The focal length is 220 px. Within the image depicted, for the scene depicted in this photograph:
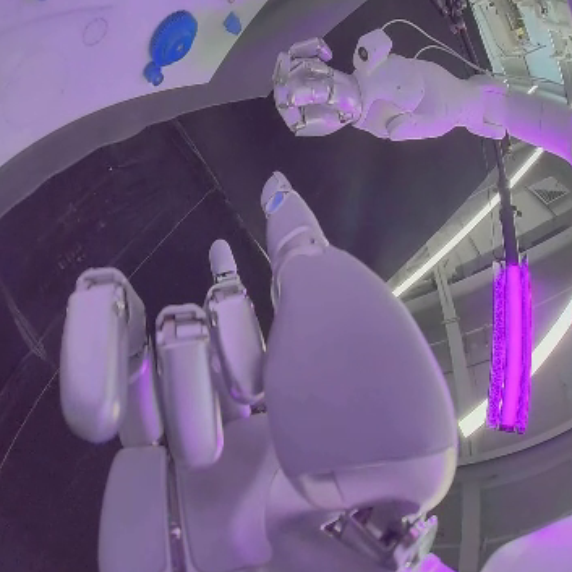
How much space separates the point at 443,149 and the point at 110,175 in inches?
61.20

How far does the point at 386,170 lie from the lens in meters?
1.015

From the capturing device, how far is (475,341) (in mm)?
2092

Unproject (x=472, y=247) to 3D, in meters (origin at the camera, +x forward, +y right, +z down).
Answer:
(2.692, 2.951, -0.483)

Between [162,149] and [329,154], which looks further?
[329,154]

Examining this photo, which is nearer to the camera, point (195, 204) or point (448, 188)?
point (195, 204)

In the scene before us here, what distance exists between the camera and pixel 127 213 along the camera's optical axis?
2.005ft

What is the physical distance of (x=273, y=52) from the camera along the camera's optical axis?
40.8cm

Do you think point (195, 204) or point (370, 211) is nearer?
point (195, 204)

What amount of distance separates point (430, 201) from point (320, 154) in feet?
2.336

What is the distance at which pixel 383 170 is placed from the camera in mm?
1016

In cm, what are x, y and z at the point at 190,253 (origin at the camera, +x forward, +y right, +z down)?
(78.7, -36.6, -9.9)

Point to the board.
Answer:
(21, 88)

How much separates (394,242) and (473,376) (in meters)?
2.189

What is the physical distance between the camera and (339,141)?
94.2cm

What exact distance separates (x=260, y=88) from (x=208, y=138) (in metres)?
0.400

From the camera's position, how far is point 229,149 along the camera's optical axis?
919mm

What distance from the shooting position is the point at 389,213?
1.125 metres
